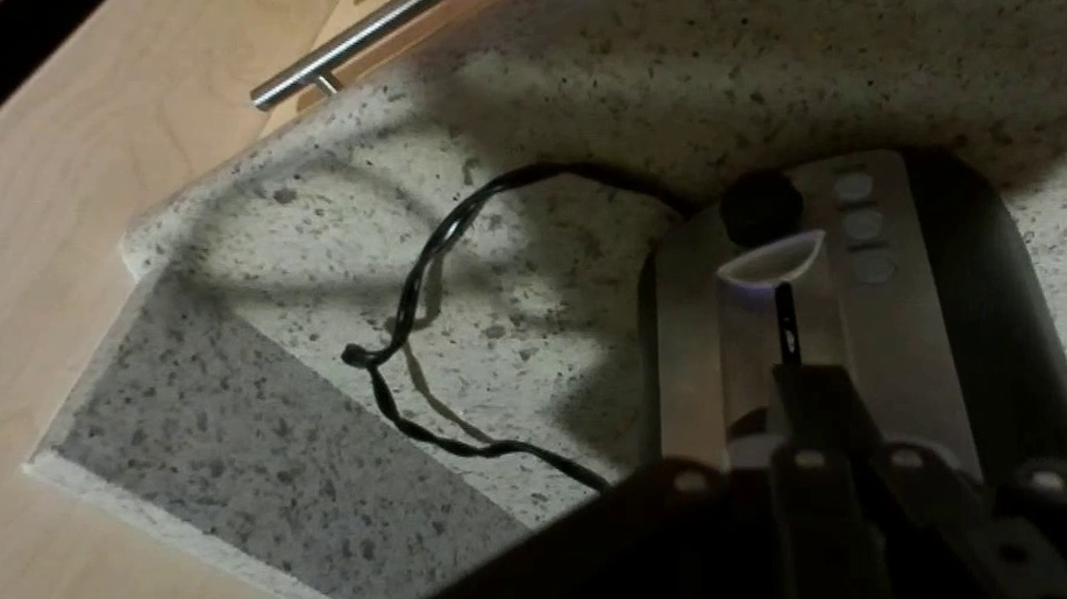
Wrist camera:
What does the round black knob at 762,208 measure across in metres? 0.029
Give the depth of the round black knob at 762,208 relative to the camera. Measure in metres. 0.297
